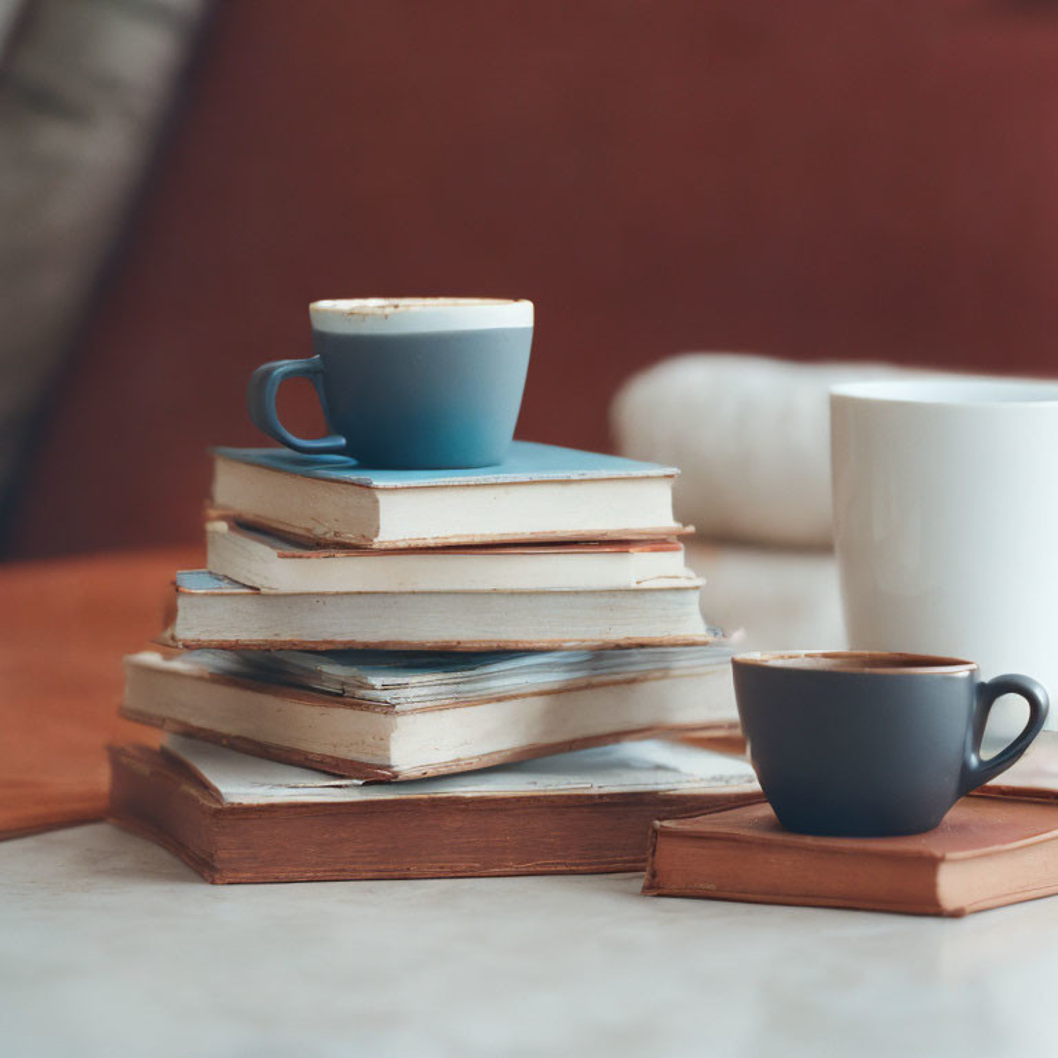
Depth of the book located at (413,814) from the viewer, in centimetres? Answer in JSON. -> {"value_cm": 85.0}
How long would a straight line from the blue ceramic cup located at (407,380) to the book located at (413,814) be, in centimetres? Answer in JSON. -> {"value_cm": 16.4}
